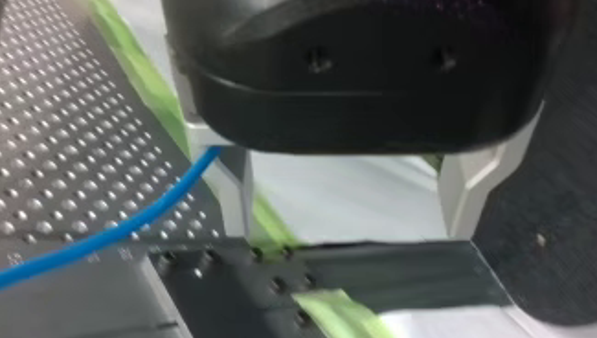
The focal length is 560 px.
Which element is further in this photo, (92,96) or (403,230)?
(403,230)

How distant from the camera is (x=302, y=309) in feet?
1.179

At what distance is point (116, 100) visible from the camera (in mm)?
488

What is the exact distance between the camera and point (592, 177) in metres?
0.560

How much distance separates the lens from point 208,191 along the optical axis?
0.431m

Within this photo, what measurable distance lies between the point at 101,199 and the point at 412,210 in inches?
14.09

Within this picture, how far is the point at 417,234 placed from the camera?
1.860 feet

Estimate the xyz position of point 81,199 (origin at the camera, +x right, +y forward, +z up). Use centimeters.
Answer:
(-13.6, 35.4, -1.9)

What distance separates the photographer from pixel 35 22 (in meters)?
0.543

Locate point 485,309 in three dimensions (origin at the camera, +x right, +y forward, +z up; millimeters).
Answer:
(167, 492, -126)

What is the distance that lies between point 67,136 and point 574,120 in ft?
1.601

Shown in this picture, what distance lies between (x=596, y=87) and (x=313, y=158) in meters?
0.297

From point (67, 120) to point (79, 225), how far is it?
0.400 feet

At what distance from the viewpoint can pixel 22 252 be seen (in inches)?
11.59

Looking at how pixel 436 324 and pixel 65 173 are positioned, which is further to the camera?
pixel 436 324

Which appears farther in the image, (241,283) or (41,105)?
(41,105)

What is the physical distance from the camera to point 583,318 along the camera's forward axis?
1.665 ft

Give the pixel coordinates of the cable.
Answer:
(92,243)
